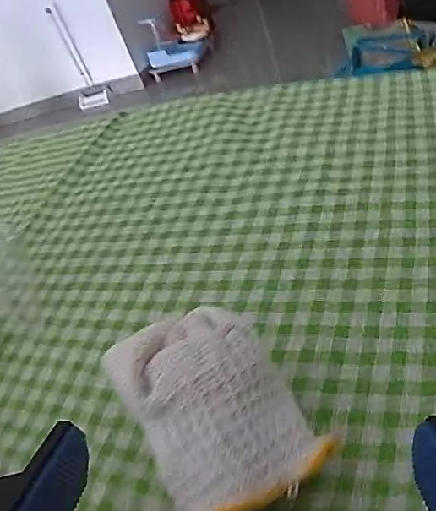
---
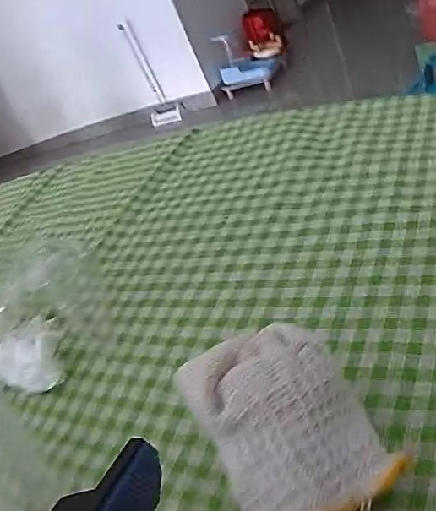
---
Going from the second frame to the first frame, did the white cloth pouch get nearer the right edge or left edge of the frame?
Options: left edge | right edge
left edge
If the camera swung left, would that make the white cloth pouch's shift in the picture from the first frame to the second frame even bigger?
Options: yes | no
yes
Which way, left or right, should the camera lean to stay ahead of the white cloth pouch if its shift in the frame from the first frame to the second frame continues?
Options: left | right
right
